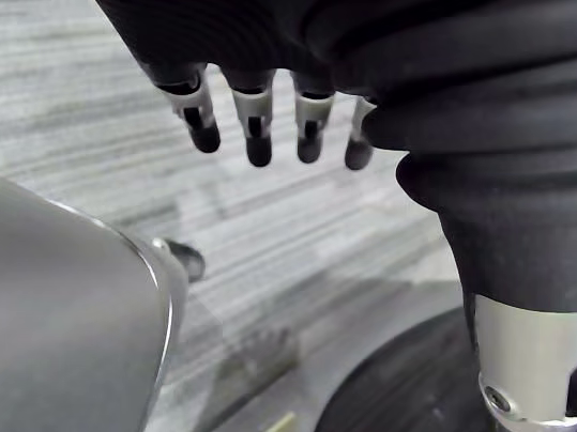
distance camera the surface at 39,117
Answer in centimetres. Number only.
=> 52.8
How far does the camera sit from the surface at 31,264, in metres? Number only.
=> 0.143
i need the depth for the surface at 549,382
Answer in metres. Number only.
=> 0.077
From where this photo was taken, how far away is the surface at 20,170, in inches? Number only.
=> 19.9
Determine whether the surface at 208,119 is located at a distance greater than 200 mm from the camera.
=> no
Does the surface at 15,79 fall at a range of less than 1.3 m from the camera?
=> yes
